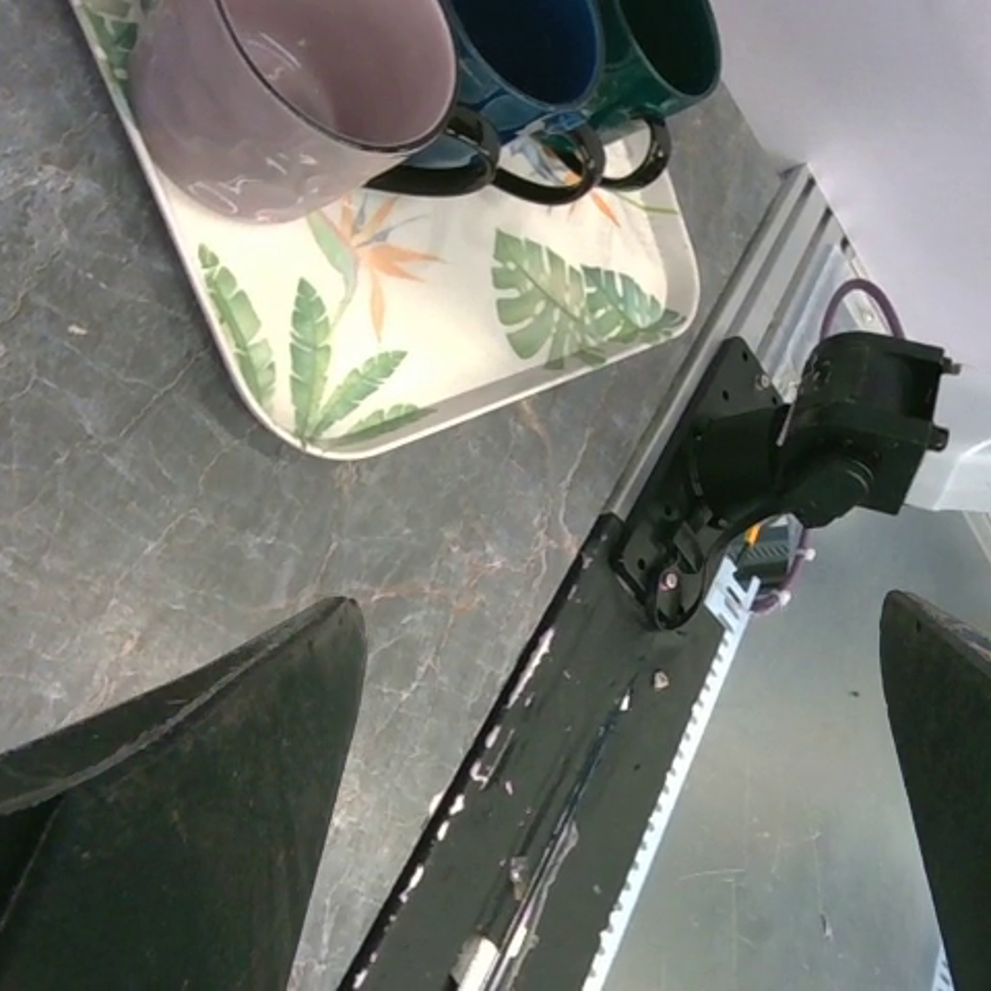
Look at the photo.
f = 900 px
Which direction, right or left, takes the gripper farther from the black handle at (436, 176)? Right.
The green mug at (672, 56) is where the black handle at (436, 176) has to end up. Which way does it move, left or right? Right.
